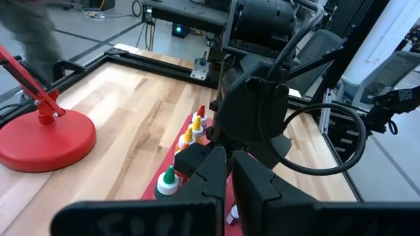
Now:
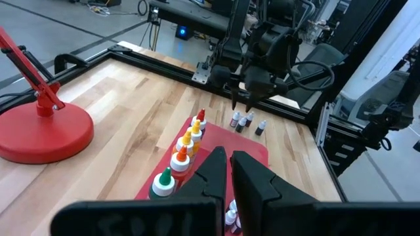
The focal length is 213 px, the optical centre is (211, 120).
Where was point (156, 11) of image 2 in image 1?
[150, 11]
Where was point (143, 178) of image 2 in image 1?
[148, 178]
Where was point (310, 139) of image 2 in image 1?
[314, 127]
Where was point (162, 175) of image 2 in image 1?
[166, 174]
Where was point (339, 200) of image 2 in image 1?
[347, 186]
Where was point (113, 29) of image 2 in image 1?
[110, 32]
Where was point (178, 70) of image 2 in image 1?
[176, 68]
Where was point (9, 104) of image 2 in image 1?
[11, 115]
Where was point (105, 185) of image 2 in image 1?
[112, 188]
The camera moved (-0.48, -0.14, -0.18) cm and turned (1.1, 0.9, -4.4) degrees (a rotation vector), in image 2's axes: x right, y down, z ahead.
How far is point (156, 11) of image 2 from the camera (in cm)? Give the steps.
In image 1: (150, 11)
Lens distortion: small
Corrected for the turn = (150, 11) rotated by (-1.1, -0.9, 4.4) degrees = (155, 11)
Parallax in x = 155 - 156 = -1 px, too small to triangulate
Estimated depth ≈ 105.8 cm
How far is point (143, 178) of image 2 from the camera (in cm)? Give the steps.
In image 1: (148, 178)
Lens distortion: small
Corrected for the turn = (148, 178) rotated by (-1.1, -0.9, 4.4) degrees = (140, 178)
Parallax in x = 140 - 143 = -3 px, too small to triangulate
Estimated depth ≈ 38.0 cm
